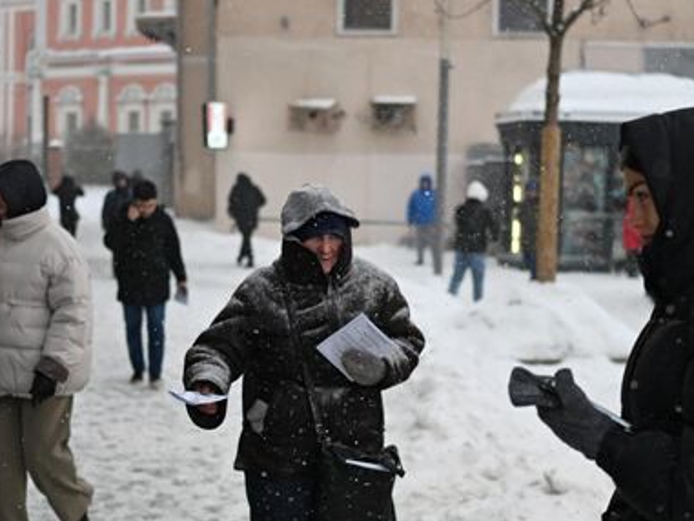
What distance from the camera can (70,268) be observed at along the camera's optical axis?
22.7 ft

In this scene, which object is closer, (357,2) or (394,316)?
(394,316)

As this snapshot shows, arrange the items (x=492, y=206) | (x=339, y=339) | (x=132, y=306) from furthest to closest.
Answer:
(x=492, y=206), (x=132, y=306), (x=339, y=339)

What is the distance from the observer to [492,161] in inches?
1255

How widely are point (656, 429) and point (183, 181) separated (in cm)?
3635

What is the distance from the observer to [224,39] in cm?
3348

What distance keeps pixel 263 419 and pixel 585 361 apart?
10.5 metres

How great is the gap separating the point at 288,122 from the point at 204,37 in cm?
854

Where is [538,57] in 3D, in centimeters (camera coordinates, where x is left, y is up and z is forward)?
(-434, 461, 3353)

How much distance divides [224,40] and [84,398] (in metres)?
22.4

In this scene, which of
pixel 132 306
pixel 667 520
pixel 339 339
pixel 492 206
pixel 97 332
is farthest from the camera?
pixel 492 206

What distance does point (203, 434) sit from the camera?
10.4 m

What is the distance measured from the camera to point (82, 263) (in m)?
7.07

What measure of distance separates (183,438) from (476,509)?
3282mm

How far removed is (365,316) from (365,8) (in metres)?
29.2

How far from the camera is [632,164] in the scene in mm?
3278

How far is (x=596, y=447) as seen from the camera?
324cm

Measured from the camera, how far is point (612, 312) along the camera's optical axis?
20765mm

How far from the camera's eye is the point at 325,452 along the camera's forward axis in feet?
16.6

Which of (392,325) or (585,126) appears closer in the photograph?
(392,325)

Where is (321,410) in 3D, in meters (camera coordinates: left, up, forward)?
(0.09, -0.52, 5.13)

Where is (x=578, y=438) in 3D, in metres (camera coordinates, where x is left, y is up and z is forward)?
(-0.51, -0.39, 3.28)
